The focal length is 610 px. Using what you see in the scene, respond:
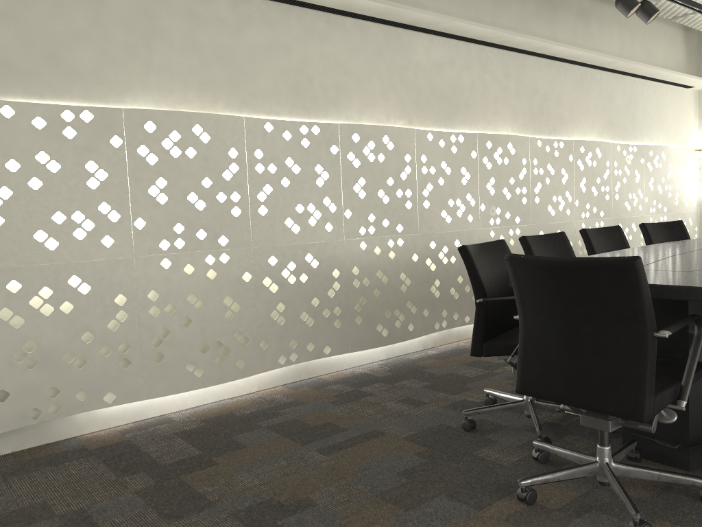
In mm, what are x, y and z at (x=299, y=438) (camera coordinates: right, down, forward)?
(-211, 712, 2473)

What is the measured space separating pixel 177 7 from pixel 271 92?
61 centimetres

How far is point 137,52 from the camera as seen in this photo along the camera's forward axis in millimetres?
2745

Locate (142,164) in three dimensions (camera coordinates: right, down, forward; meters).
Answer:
(-0.93, -0.44, 2.71)

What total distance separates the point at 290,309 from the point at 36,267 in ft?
4.10

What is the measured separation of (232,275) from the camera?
3.02 meters

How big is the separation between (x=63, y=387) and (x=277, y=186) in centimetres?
138

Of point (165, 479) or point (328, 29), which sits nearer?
point (165, 479)

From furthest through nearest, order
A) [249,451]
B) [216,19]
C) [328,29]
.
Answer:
[328,29], [216,19], [249,451]

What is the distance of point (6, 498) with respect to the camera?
2.05 m

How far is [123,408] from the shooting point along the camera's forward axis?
109 inches

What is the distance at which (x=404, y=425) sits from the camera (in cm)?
256

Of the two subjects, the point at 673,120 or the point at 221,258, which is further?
the point at 673,120

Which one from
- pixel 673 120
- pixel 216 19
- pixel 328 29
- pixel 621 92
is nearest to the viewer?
pixel 216 19

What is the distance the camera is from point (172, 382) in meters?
2.82

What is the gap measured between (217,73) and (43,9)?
790mm

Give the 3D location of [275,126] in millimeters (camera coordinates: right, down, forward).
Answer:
(-393, -710, 3157)

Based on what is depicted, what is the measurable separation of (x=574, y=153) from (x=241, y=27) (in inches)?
118

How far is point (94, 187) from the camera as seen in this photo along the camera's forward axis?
265 centimetres

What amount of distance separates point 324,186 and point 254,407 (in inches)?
48.7

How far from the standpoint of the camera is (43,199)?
2462 millimetres

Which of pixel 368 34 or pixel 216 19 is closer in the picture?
pixel 216 19

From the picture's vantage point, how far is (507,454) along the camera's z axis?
222 centimetres
